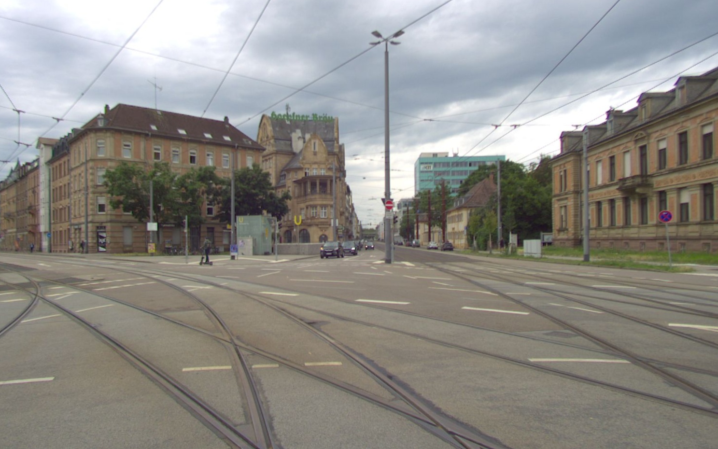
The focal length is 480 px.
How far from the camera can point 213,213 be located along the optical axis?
67979mm

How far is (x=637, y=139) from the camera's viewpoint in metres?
44.8

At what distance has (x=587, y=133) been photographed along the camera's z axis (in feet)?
179

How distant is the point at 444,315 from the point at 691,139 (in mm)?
37015

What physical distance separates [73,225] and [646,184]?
66570 millimetres

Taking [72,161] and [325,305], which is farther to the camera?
[72,161]

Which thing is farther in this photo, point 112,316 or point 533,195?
point 533,195

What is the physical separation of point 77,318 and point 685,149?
43237 mm

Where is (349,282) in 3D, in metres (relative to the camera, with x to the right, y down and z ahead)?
(-0.39, 2.03, 17.40)

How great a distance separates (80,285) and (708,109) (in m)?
40.7

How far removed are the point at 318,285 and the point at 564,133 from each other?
51.3 meters

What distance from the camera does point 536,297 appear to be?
13.1 metres

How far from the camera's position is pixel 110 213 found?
57441 mm

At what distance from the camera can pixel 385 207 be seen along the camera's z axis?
1201 inches

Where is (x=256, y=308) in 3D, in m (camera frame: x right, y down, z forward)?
(-2.37, 1.88, 10.90)

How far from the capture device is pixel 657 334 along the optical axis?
25.6 ft

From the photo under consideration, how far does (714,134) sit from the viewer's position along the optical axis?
35.8m

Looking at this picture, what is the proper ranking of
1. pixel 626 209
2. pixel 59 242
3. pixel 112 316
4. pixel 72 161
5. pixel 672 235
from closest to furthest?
pixel 112 316 < pixel 672 235 < pixel 626 209 < pixel 72 161 < pixel 59 242

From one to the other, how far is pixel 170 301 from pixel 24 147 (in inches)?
500

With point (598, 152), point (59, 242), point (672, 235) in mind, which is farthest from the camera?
point (59, 242)

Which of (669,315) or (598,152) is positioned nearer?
(669,315)

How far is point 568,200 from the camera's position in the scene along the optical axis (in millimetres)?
57329

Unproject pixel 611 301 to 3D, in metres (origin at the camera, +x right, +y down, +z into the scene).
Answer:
(5.84, 1.77, 11.88)
